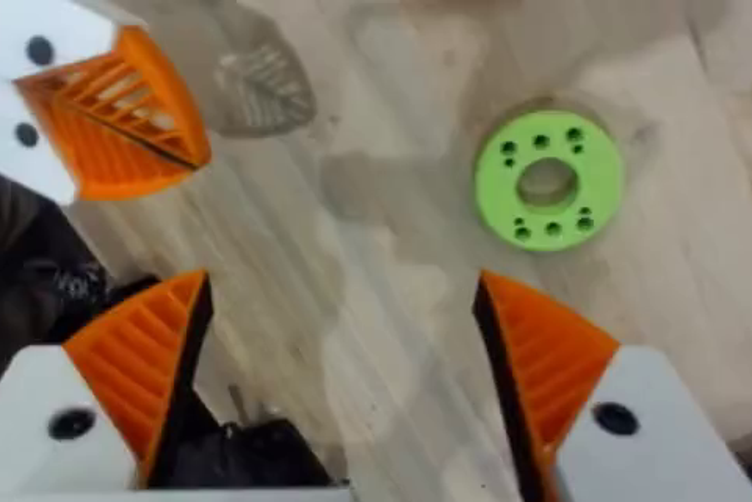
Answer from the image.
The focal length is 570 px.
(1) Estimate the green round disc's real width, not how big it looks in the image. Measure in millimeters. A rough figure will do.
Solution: Approximately 86 mm
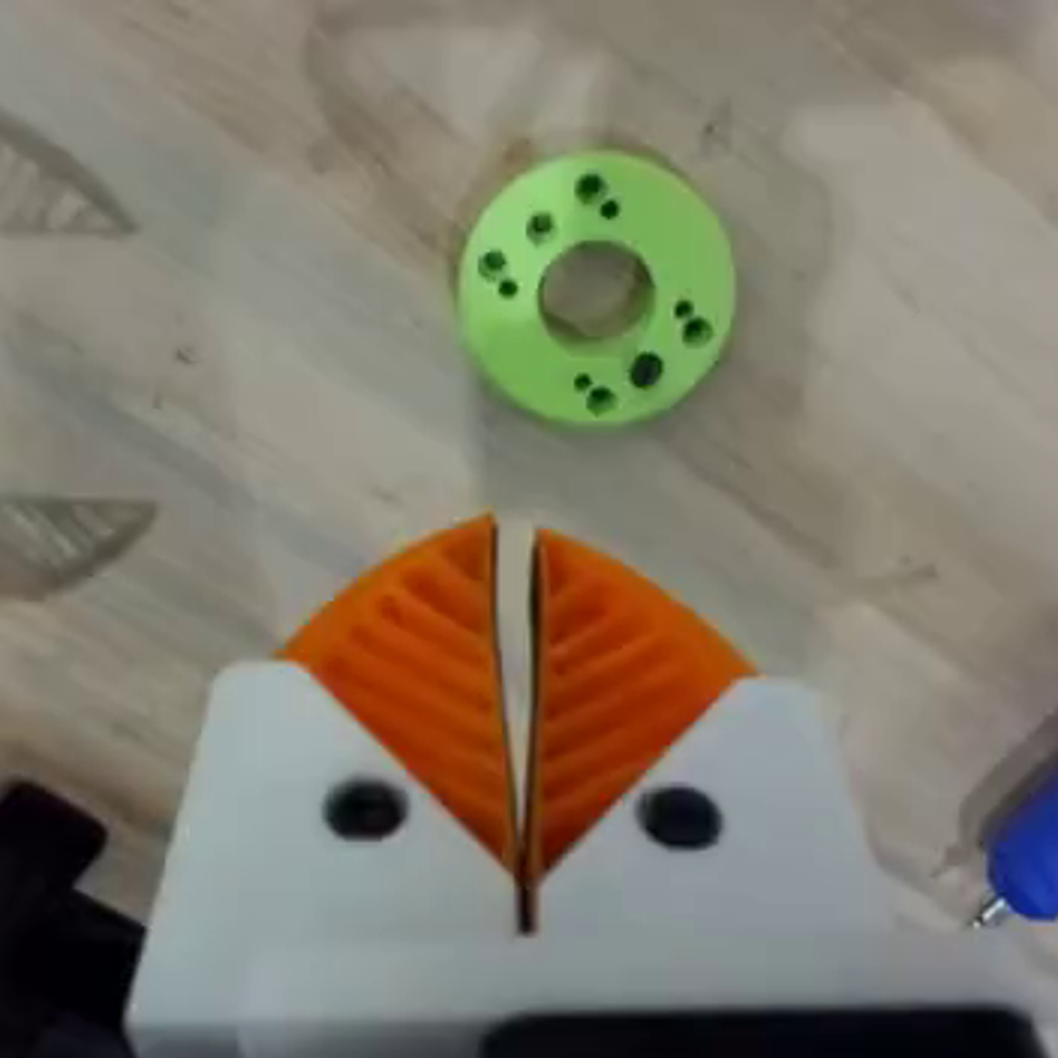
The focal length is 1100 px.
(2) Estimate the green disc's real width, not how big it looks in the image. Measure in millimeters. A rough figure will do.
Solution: Approximately 85 mm
